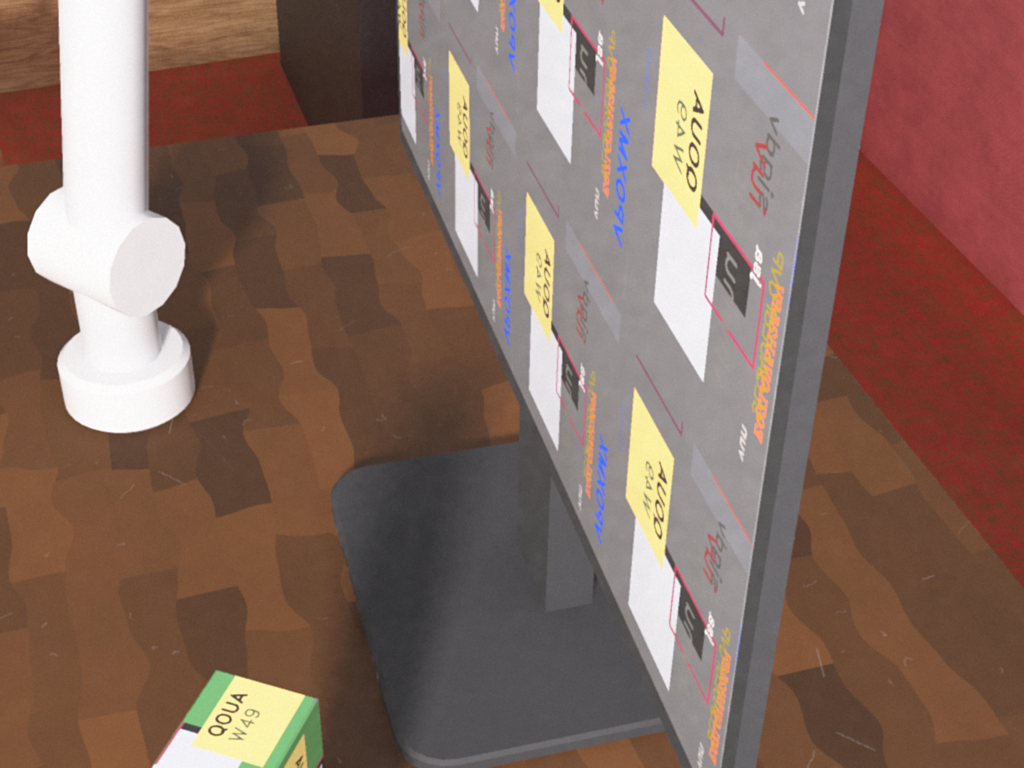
- the monitor at (627,362) or the point at (887,711) in front: the monitor at (627,362)
- the point at (169,647) distance from viewpoint: 79.7 cm
- the point at (731,679)/the point at (977,513) farther from lens: the point at (977,513)
- the point at (834,379) observed depth: 98.6 cm
- the point at (306,134) vs the point at (169,720) nearer camera: the point at (169,720)
- direct distance the monitor at (627,362)–the point at (306,134): 71.1 cm
- distance from the point at (731,679) to the point at (834,379): 50.1 cm
